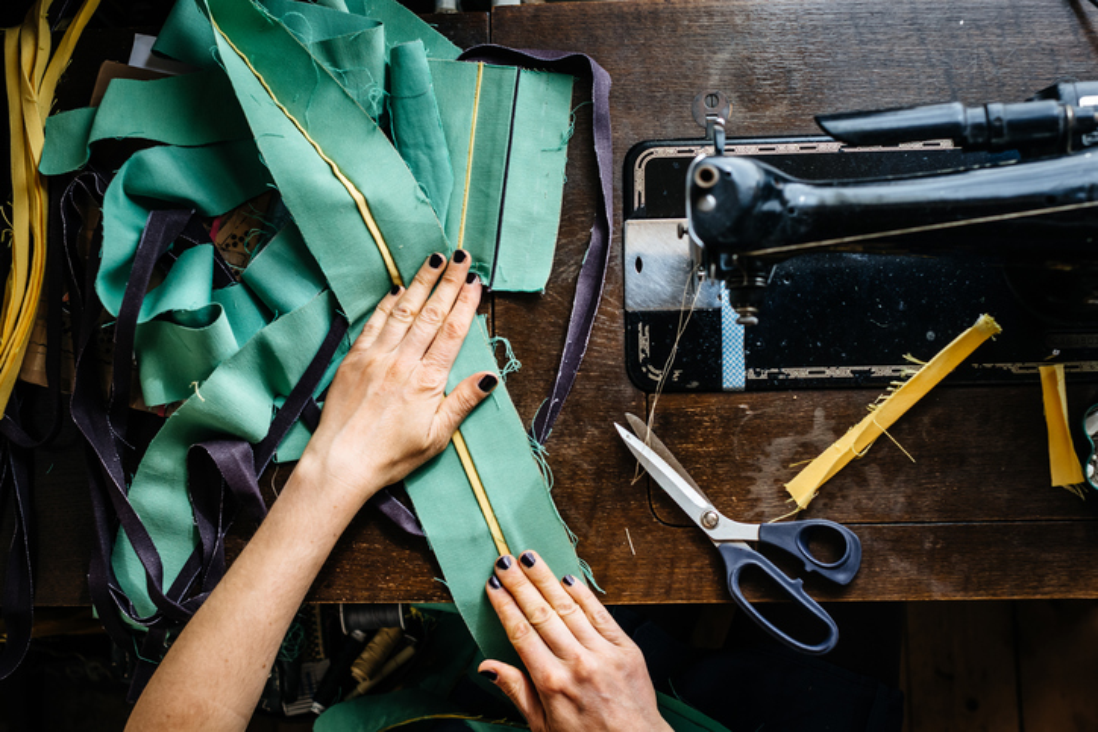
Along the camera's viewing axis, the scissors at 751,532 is 60.7 centimeters out.
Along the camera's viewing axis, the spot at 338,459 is 58.8 centimeters out.
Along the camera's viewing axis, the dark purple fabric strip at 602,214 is 63.5 centimeters out.
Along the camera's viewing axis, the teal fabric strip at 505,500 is 61.4 centimeters out.
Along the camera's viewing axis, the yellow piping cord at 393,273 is 61.5 centimeters out.
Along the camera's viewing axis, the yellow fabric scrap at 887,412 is 61.5 centimeters out.
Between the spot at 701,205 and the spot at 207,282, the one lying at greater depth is the spot at 207,282.
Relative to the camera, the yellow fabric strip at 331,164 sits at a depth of 61.0 centimeters.
